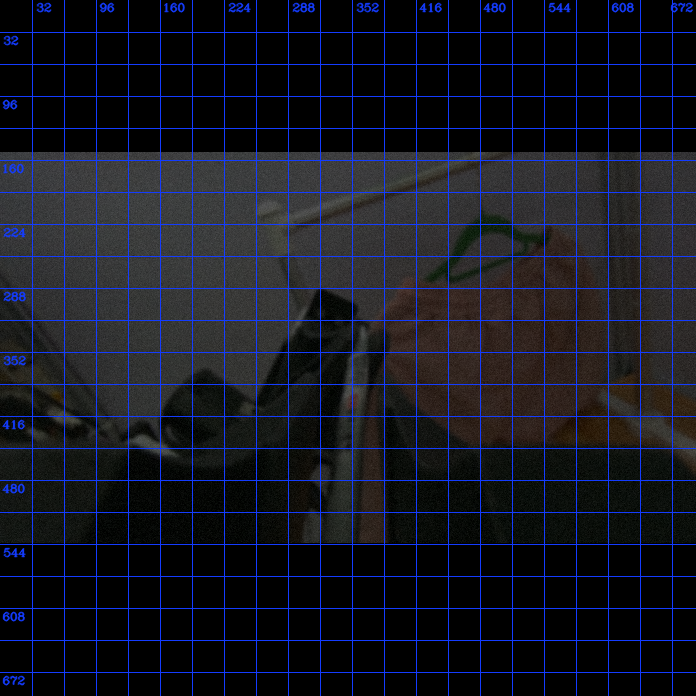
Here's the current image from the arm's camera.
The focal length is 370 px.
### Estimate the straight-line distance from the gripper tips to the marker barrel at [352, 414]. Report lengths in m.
0.017 m

